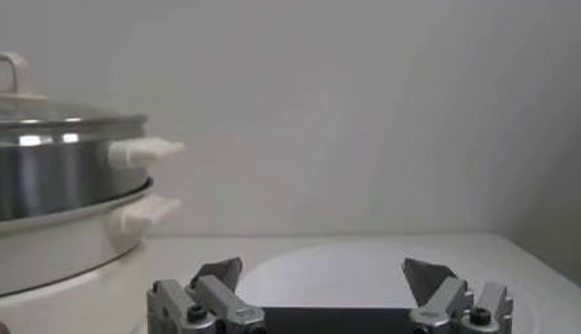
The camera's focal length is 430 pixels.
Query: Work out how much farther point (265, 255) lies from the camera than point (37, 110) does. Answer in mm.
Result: 299 millimeters
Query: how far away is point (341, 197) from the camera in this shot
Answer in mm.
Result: 761 millimeters
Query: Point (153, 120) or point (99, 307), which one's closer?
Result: Point (99, 307)
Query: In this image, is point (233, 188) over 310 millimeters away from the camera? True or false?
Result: True
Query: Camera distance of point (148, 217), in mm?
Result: 404 millimeters
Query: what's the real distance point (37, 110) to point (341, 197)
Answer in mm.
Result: 506 millimeters
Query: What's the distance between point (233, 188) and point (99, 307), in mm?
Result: 391 millimeters
